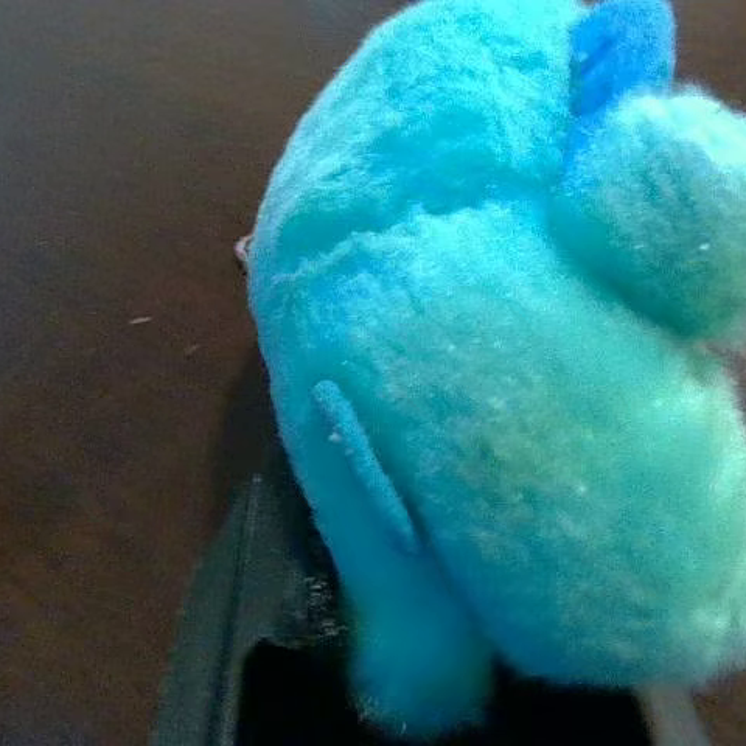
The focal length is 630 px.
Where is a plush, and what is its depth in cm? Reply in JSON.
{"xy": [519, 389], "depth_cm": 5.7}
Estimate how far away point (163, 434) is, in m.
0.113
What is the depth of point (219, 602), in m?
0.066
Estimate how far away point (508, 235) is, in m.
0.064
